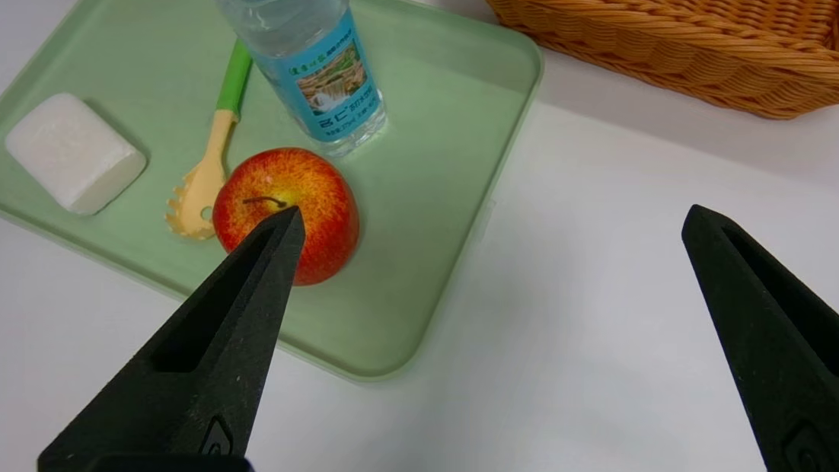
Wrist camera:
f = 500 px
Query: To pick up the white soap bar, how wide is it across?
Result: Around 59 millimetres, I'd say.
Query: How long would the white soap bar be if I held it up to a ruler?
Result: I'd put the white soap bar at 86 millimetres.
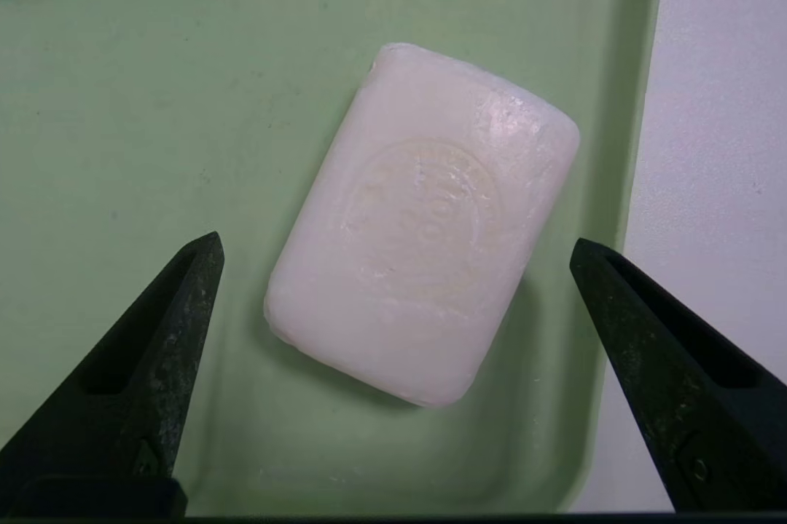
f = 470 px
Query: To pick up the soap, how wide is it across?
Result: Around 58 millimetres, I'd say.
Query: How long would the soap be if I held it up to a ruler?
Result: I'd put the soap at 84 millimetres.
